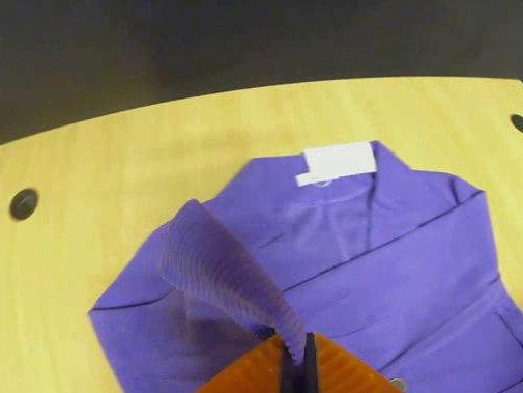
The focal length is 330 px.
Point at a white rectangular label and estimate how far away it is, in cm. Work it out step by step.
Location: (339, 162)
Opposite edges: (307, 167), (375, 158)
Size in the image = sqrt((375 - 307)**2 + (167 - 158)**2) = 69 px
Real size ~ 9.6 cm
Distance from the camera = focal length * real size / size in the image = 330 * 9.6 / 69 = 45.9 cm
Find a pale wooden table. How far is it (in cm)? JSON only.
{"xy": [52, 241], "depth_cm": 37.4}
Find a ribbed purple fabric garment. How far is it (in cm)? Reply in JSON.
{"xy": [383, 272], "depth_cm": 37.4}
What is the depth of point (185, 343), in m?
0.307
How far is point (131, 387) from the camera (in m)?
0.277
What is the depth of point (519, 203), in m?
0.454
